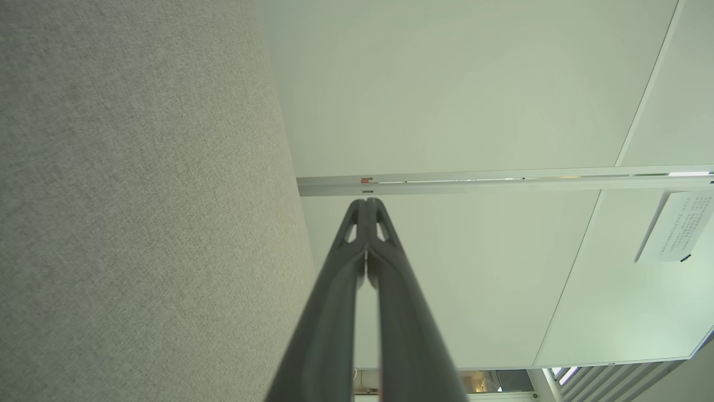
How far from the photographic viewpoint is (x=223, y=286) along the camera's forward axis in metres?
0.26

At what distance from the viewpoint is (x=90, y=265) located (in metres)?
0.14

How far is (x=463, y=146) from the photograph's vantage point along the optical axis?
752mm

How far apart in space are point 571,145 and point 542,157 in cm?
7.7

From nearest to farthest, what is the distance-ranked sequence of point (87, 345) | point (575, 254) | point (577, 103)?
1. point (87, 345)
2. point (577, 103)
3. point (575, 254)

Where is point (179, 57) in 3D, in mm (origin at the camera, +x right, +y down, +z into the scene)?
(-138, -105, 207)

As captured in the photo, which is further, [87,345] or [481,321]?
[481,321]

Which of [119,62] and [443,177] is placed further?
[443,177]

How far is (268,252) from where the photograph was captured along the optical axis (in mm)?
352

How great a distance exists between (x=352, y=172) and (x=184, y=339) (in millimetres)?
650

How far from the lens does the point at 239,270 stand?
28.3 centimetres

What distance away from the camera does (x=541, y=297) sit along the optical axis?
1.00 meters

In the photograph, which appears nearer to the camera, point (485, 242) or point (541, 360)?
point (485, 242)

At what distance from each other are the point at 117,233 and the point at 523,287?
116.0 centimetres

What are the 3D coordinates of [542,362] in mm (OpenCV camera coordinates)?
(815, 751, 1154)

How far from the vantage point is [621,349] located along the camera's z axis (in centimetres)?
108.3

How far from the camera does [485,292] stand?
39.72 inches

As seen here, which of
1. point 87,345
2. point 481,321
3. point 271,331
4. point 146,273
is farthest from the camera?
point 481,321

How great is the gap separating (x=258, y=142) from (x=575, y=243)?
3.358 ft

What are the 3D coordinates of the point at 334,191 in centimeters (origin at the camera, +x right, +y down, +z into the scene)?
(-6.8, -0.1, 86.1)

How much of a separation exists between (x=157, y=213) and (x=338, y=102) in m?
0.60

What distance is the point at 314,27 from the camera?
0.64 meters

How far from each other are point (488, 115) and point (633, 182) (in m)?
0.48
